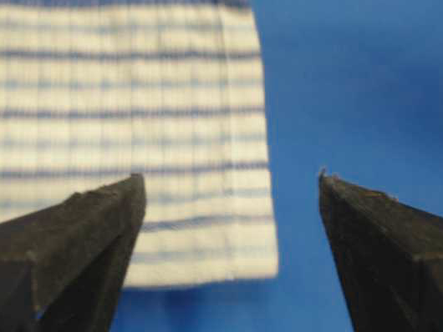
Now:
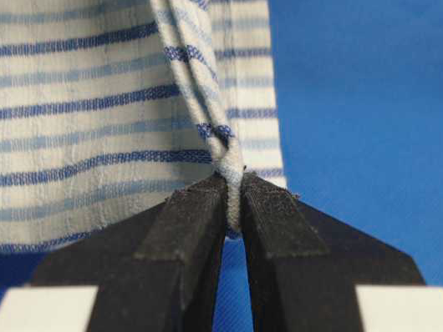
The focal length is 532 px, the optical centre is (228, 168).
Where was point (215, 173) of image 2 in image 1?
moved
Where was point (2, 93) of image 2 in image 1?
out of view
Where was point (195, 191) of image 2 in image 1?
on the gripper
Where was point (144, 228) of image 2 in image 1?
on the gripper
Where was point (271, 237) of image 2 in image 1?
on the gripper
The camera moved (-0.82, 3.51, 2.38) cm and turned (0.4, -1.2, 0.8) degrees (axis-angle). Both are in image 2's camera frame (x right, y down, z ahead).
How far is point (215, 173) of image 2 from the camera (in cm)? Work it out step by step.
Match in image 1: it moved, so can't triangulate
Depth ~ 14.4 cm
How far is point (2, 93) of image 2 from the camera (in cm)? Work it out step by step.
Match in image 1: out of view, so can't triangulate
Depth ~ 17.7 cm
